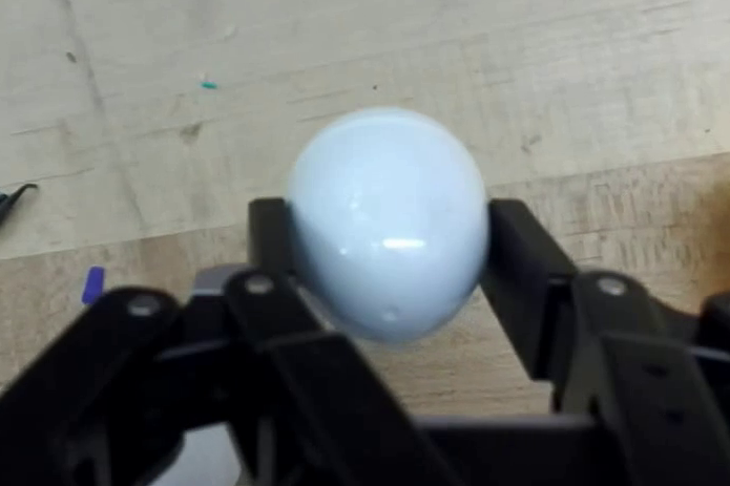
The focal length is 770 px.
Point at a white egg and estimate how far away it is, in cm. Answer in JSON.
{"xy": [393, 222], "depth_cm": 15.1}
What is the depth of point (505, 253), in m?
0.157
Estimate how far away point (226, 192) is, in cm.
25.7
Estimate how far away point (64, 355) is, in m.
0.105
